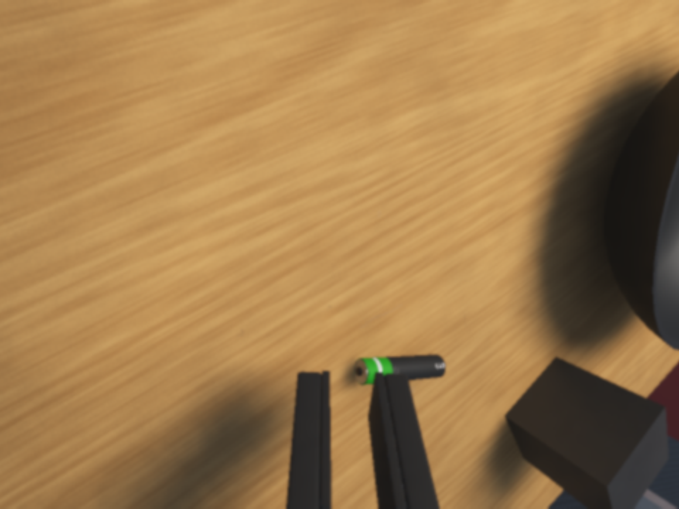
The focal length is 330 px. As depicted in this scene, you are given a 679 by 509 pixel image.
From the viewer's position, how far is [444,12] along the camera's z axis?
12.5 cm

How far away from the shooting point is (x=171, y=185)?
9.3 centimetres

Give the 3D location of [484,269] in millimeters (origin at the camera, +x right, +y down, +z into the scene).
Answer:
(71, 7, 169)

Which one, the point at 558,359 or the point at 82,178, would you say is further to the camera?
the point at 558,359

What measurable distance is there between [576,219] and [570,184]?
23 mm

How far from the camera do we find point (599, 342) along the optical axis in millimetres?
249

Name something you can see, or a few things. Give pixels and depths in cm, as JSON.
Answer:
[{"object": "block", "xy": [590, 436], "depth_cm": 18.2}, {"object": "battery", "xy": [399, 365], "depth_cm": 14.2}]

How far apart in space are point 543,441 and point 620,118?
0.608ft

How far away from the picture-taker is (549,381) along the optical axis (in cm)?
21.3

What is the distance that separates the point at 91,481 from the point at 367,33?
168 mm

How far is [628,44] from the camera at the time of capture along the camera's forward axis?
186mm

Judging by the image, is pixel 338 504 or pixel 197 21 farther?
pixel 338 504

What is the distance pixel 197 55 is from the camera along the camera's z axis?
0.089 meters

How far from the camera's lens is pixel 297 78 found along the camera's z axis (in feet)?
0.341

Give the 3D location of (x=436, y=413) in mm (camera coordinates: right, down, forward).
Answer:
(49, 82, 176)

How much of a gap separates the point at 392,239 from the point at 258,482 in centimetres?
11.0

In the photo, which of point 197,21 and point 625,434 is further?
point 625,434

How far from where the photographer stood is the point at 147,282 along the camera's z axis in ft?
0.312
